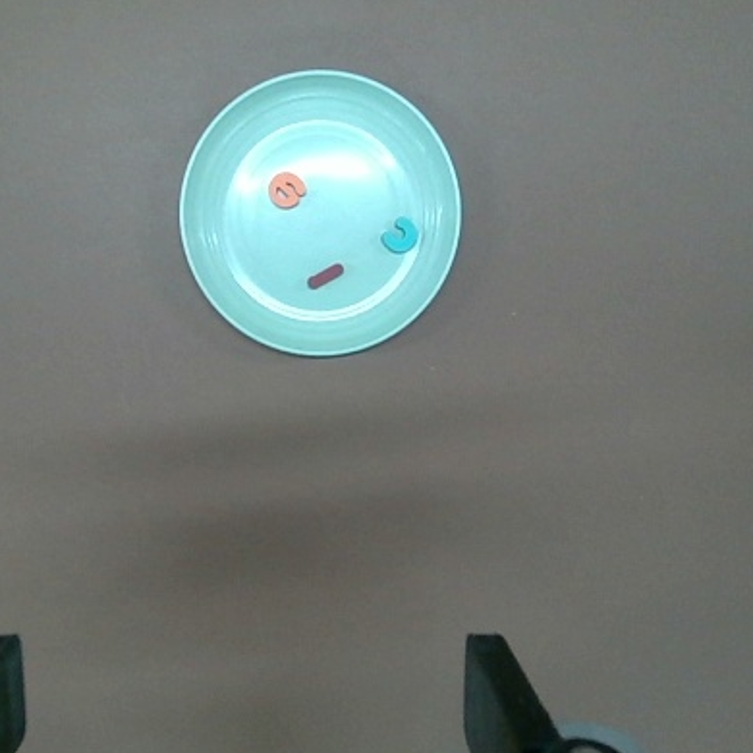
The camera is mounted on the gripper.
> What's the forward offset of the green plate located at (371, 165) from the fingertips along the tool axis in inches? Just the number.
15.5
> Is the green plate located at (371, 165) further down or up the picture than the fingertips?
up
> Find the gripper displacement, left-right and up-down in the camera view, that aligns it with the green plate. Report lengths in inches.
right: 2.6 and up: 6.9
